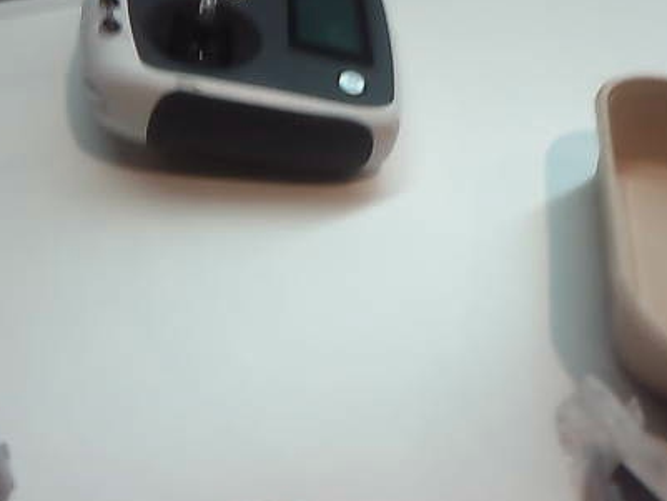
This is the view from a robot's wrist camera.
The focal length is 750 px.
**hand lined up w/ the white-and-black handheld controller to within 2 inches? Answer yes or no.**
No

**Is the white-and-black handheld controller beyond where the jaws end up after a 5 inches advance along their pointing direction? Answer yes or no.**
Yes

